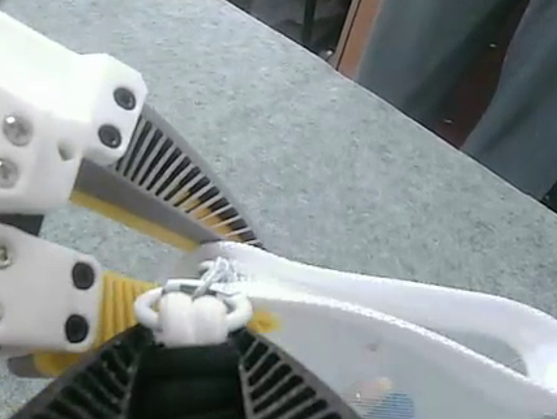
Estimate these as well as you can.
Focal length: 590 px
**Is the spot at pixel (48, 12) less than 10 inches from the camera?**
no

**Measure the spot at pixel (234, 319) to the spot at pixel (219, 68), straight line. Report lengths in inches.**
20.3

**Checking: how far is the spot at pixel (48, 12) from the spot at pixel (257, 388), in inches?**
24.3

